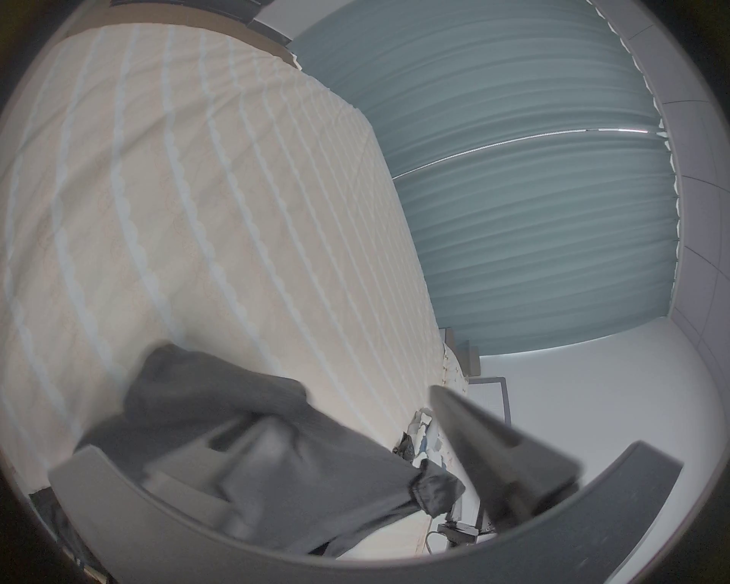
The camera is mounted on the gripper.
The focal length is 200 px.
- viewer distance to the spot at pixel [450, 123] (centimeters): 97.3
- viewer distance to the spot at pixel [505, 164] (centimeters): 96.1
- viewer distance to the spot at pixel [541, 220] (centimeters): 101.6
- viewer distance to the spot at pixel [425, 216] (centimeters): 134.1
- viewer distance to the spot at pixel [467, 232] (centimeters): 127.4
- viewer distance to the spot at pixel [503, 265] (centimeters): 126.5
